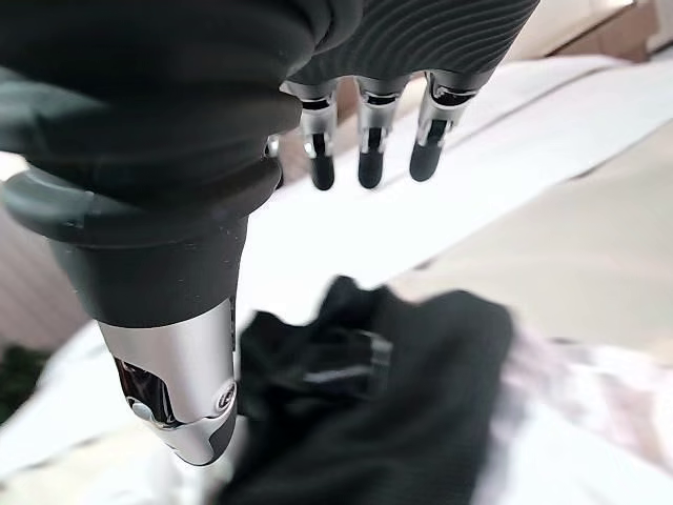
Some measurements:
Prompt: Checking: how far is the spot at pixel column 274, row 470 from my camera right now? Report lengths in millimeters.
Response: 155 millimeters

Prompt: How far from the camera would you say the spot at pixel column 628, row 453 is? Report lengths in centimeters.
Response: 14.2 centimeters

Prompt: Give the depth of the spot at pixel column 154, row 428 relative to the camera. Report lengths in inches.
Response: 3.3 inches

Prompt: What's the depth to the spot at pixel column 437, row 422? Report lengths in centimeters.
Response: 14.4 centimeters

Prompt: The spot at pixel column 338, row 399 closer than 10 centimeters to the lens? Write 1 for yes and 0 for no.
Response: 0

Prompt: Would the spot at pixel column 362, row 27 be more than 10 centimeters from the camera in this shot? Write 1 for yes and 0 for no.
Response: 0

